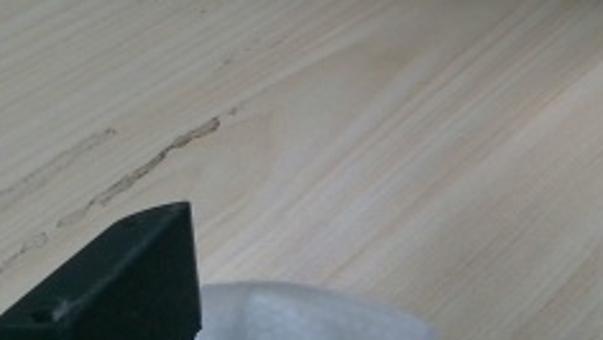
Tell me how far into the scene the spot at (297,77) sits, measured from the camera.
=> Roughly 0.21 meters.
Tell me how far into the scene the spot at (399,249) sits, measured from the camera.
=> Roughly 0.16 meters.
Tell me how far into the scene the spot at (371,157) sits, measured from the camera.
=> Roughly 0.18 meters.
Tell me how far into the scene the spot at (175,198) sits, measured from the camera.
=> Roughly 0.19 meters.
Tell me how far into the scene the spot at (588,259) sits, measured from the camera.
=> Roughly 0.15 meters.
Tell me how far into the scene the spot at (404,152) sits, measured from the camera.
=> Roughly 0.18 meters.
